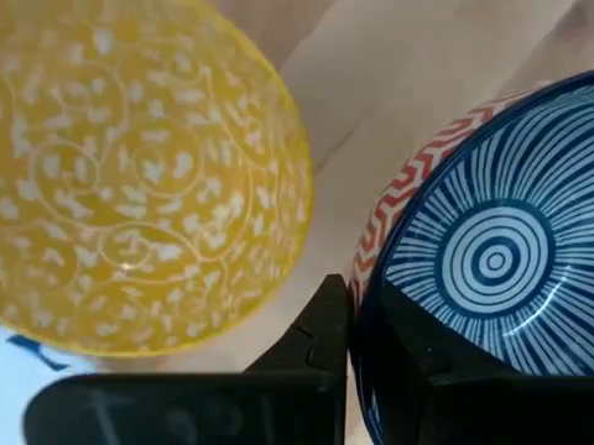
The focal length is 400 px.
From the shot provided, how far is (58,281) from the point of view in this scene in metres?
0.14

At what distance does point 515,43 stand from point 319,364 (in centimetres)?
20.8

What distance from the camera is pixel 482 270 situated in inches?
5.04

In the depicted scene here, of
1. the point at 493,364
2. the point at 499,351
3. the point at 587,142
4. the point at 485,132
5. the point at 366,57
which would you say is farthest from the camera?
the point at 366,57

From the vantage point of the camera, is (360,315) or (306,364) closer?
(306,364)

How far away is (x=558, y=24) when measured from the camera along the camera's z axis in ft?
0.66

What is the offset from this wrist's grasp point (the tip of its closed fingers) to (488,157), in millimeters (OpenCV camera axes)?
(37, -37, 2)

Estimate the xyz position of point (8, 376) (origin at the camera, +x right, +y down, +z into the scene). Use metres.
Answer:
(-0.128, 0.068, 0.185)

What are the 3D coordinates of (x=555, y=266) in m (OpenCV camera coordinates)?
(0.086, 0.015, 0.130)

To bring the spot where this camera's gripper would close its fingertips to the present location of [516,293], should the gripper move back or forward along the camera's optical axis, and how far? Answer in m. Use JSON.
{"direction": "forward", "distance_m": 0.023}

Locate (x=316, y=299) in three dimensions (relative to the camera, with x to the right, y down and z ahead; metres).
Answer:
(0.004, 0.017, 0.089)

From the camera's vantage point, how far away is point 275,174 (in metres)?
0.15

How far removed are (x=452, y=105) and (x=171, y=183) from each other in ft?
0.47

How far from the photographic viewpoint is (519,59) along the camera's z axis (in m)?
0.20

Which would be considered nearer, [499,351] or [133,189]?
[499,351]

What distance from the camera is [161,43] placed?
0.451 ft

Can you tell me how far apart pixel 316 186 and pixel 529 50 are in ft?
0.43

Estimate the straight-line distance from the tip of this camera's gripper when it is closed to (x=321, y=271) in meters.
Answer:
0.11

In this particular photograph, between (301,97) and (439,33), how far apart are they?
0.07m

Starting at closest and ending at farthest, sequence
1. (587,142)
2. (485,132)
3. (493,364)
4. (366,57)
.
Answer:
(493,364) < (485,132) < (587,142) < (366,57)

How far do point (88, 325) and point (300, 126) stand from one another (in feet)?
0.31

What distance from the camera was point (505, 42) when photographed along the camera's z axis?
0.649ft

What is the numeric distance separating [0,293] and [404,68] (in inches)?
7.22

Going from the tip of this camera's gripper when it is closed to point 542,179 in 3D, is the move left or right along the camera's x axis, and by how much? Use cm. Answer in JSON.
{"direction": "right", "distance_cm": 5.7}

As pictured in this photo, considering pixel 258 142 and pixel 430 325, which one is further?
pixel 258 142

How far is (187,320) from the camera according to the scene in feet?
0.47

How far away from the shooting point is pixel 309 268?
21.6 centimetres
